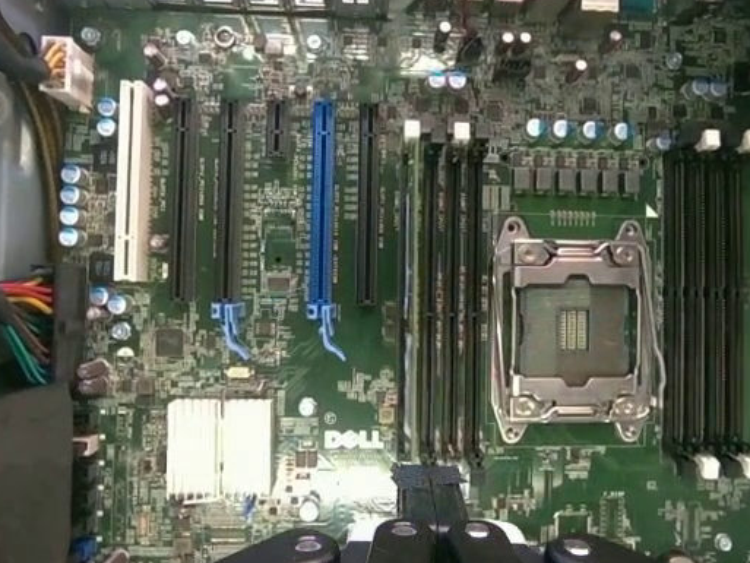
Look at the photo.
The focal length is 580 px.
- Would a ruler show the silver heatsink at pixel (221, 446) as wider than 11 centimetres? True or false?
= false
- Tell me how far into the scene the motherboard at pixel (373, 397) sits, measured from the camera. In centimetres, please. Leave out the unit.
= 26.0
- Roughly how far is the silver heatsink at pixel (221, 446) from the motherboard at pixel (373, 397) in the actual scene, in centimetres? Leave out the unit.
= 6.9
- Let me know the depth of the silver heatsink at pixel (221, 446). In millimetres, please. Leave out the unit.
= 248
